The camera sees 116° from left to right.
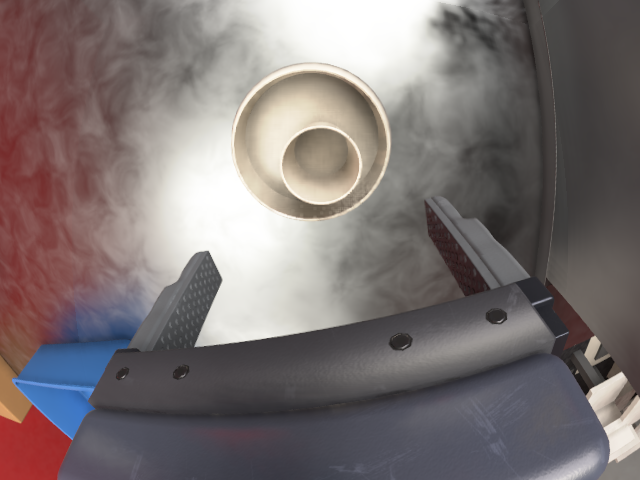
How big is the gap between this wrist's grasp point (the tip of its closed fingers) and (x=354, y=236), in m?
0.23

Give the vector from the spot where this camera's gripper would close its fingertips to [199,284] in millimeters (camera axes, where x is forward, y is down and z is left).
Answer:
(-15, 20, 55)

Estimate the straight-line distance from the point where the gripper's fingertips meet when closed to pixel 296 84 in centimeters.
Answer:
21.6

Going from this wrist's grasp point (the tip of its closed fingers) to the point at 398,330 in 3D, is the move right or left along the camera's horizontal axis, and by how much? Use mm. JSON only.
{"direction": "right", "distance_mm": 18}

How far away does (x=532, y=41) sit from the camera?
0.26m

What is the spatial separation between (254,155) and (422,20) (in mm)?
236

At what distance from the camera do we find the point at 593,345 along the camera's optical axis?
68.85 inches

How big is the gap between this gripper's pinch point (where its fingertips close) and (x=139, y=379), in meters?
0.11

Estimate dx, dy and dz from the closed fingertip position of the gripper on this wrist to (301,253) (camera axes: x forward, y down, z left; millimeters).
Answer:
(239, 16, 21)

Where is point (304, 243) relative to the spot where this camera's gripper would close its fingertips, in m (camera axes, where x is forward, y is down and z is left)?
(0.232, 0.003, 0.017)

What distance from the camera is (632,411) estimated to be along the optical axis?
1118 millimetres

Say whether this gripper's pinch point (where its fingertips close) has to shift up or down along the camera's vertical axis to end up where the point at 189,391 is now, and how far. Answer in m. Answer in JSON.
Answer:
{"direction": "down", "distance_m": 0.032}

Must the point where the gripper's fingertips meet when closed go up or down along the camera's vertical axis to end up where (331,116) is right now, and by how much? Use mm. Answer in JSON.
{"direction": "up", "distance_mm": 130}

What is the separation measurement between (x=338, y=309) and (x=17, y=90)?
592 mm

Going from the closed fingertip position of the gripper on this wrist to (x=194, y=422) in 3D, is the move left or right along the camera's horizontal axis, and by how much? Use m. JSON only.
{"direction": "left", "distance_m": 0.023}

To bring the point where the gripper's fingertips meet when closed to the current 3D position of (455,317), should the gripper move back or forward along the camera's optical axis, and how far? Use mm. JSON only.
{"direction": "back", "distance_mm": 96}

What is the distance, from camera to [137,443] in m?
0.05

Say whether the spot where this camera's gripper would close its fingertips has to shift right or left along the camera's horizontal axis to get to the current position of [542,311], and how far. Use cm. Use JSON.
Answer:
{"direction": "right", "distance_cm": 6.0}

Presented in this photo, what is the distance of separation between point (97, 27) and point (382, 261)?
0.47 meters

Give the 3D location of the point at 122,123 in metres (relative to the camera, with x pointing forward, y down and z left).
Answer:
(0.314, -0.141, 0.239)
